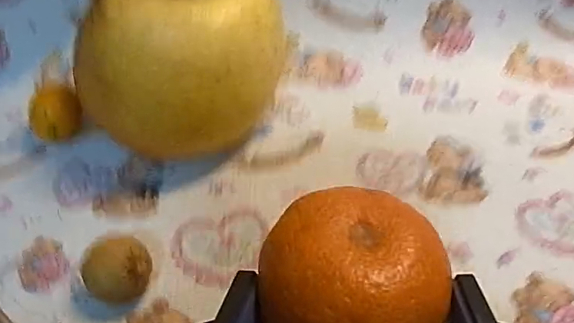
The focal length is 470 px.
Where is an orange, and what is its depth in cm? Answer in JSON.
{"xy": [354, 271], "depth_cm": 10.2}
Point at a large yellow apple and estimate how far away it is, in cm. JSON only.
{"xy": [180, 45], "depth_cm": 14.7}
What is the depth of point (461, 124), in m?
0.218
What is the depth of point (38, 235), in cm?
15.7
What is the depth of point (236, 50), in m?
0.157
